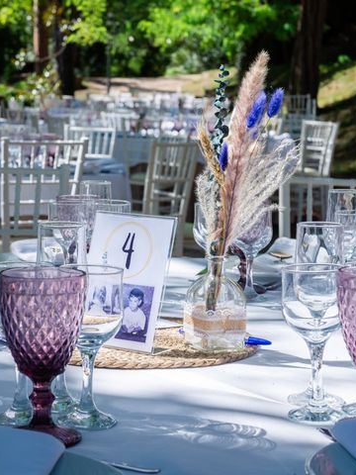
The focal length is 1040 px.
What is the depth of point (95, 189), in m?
2.36
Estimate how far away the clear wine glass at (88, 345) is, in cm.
135.4
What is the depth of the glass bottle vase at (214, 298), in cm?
173.1
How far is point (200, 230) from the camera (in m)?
2.11
